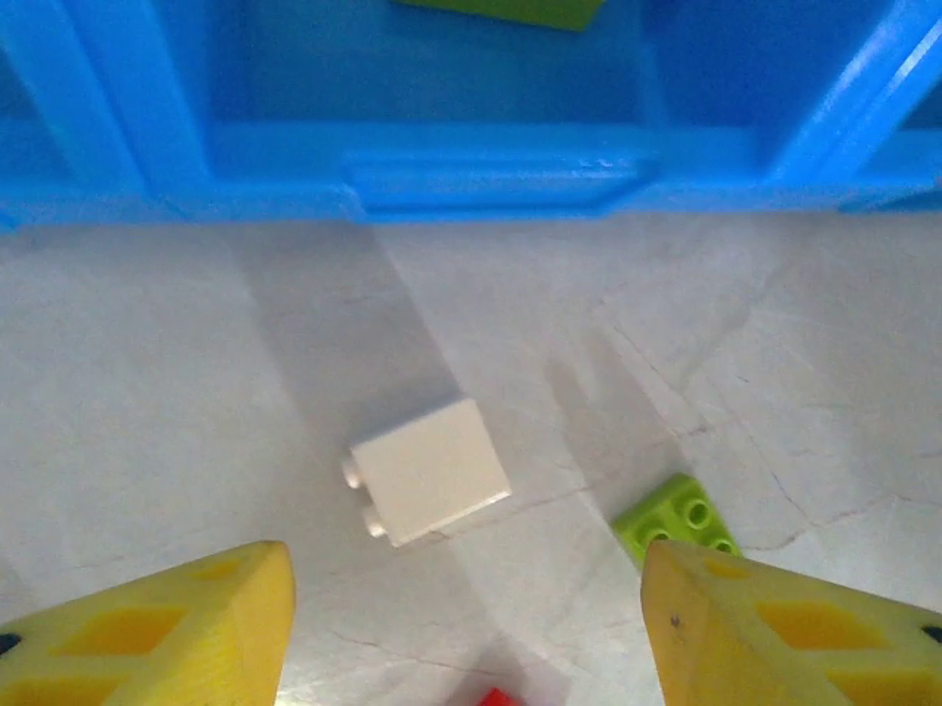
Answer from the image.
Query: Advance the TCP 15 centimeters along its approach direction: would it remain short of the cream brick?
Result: no
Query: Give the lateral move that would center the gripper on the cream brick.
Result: left: 1 centimeter
